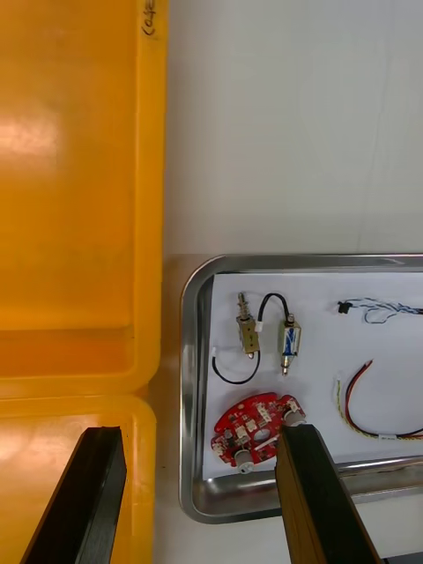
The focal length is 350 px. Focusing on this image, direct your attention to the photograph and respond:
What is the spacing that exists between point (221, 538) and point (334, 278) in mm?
301

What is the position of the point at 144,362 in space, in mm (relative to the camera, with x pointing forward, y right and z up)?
(229, -39, -59)

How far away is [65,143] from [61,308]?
12.6 cm

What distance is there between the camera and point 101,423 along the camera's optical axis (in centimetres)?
30.5

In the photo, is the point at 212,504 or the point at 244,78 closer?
the point at 244,78

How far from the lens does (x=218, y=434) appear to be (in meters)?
0.32

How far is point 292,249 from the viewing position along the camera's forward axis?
300 mm

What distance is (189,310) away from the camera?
0.873 feet

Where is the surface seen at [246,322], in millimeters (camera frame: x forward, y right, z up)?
(290, 36, -41)

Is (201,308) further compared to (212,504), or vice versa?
(212,504)

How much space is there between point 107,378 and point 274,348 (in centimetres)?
15.7

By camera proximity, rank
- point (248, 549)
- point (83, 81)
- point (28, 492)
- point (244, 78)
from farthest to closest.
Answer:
1. point (248, 549)
2. point (28, 492)
3. point (244, 78)
4. point (83, 81)

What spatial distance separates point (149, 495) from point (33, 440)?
0.12 metres

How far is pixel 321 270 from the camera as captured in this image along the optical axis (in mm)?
306

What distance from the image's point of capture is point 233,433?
0.32 meters

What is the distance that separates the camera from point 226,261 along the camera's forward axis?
0.854ft

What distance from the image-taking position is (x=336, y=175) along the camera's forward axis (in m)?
0.29
